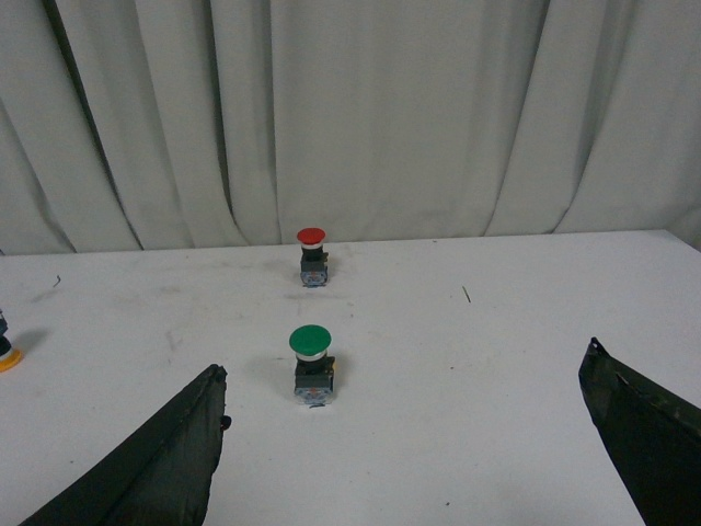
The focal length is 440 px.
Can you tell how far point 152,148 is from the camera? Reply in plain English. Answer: Roughly 61.1 centimeters from the viewpoint.
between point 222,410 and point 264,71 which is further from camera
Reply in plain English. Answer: Looks like point 264,71.
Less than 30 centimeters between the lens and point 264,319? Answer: No
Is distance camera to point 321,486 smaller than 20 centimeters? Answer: No
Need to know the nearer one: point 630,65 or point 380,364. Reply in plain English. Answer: Point 380,364.
